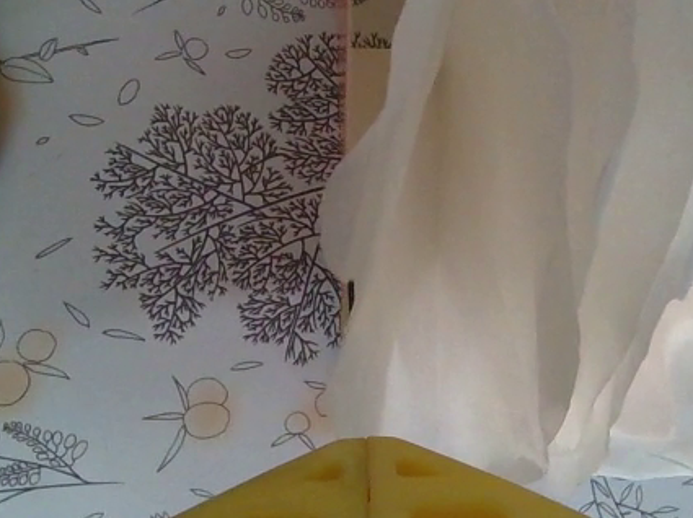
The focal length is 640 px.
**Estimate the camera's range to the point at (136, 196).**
158 mm

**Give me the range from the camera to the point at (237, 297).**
162 mm

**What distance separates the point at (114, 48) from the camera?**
157 mm

